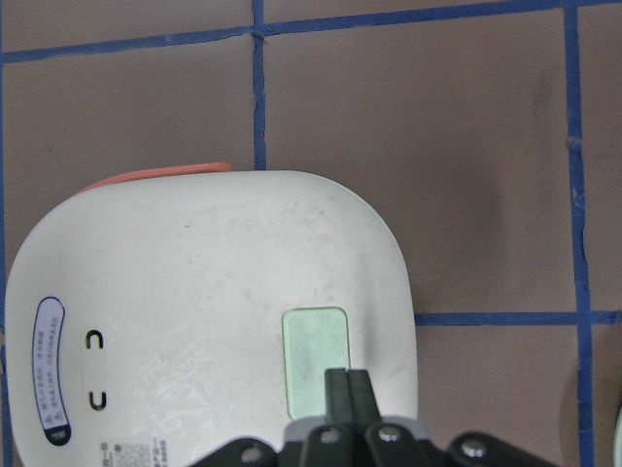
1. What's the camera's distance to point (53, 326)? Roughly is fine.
It's 19 cm away.
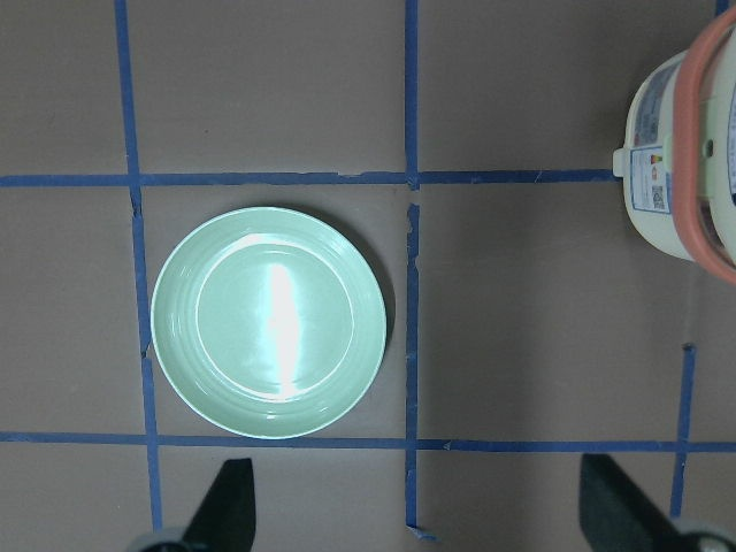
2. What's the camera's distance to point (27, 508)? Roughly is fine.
It's 52 cm away.
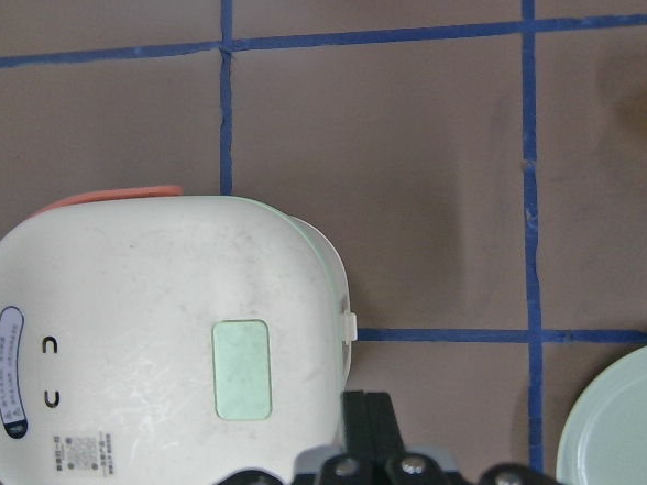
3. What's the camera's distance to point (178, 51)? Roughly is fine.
It's 44 cm away.
